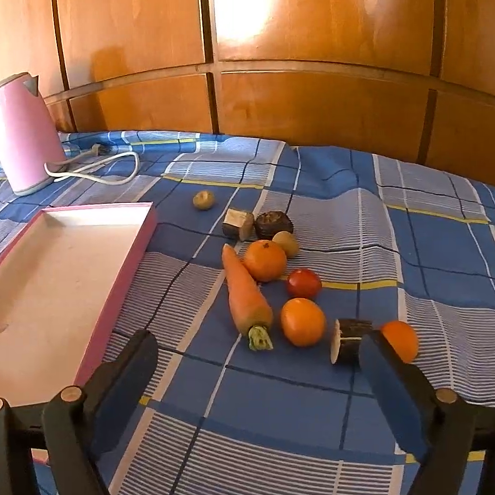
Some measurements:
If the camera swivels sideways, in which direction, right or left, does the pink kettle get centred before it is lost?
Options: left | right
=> left
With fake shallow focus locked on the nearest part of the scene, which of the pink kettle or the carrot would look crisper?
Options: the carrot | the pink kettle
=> the carrot
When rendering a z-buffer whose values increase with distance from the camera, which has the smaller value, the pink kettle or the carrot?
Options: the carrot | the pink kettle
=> the carrot
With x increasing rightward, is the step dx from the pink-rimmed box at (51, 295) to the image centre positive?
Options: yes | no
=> yes
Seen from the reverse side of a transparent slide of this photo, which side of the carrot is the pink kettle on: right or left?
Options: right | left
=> right
